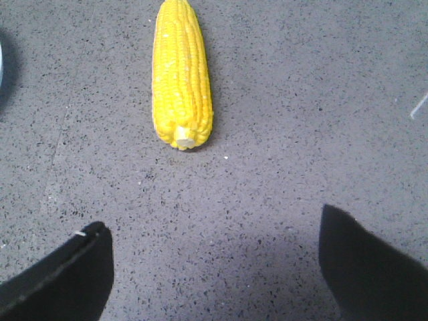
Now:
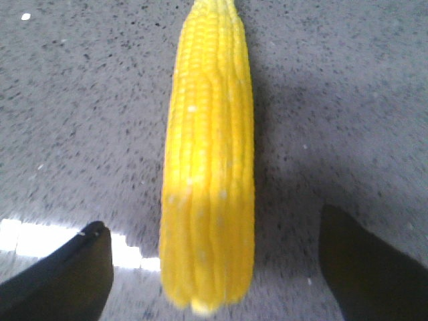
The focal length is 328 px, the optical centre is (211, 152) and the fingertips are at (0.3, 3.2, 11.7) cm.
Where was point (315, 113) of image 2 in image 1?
[246, 57]
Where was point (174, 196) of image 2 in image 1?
[158, 76]
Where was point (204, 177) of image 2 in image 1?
[175, 61]
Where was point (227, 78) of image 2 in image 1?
[184, 22]
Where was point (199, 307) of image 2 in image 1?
[179, 133]
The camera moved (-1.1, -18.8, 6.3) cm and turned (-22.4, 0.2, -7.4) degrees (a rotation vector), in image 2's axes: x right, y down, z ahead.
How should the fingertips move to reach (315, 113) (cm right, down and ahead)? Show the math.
Match in image 1: (246, 57)
Lens distortion: small
Corrected for the turn = (246, 57) rotated by (22.4, -0.2, 7.4) degrees = (277, -102)
Shift in y = -102 - 113 = -215 px
Pixels from centre = -102 - 152 = -254 px
Depth = (focal length · move down - pixels from centre · move ahead) / shift = (328 · (-18.8) - (-254) · 6.3) / (-215) = (-6166.4 - (-1600.2)) / (-215) = -4566.2 / (-215) = 21.2 cm
Right of the camera = (x - centre x) · depth / focal length = (315 - 211) · 21.2 / 328 = 6.7 cm
Down from the camera = (y - centre y) · depth / focal length = (113 - 152) · 21.2 / 328 = -2.5 cm
Offset = (right, down, depth) - fingertips = (6.7, -2.5, 21.2) - (0.3, 3.2, 11.7) = (6.4, -5.7, 9.5) cm
If I closed now, would that point be between the fingertips? no
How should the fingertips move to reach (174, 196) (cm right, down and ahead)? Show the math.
Match in image 1: (158, 76)
Lens distortion: small
Corrected for the turn = (158, 76) rotated by (22.4, -0.2, 7.4) degrees = (168, -90)
Shift in y = -90 - 196 = -286 px
Pixels from centre = -90 - 152 = -242 px
Depth = (focal length · move down - pixels from centre · move ahead) / shift = (328 · (-18.8) - (-242) · 6.3) / (-286) = (-6166.4 - (-1524.6)) / (-286) = -4641.8 / (-286) = 16.2 cm
Right of the camera = (x - centre x) · depth / focal length = (174 - 211) · 16.2 / 328 = -1.8 cm
Down from the camera = (y - centre y) · depth / focal length = (196 - 152) · 16.2 / 328 = 2.2 cm
Offset = (right, down, depth) - fingertips = (-1.8, 2.2, 16.2) - (0.3, 3.2, 11.7) = (-2.1, -1.0, 4.5) cm
If I closed now, would that point be between the fingertips? no
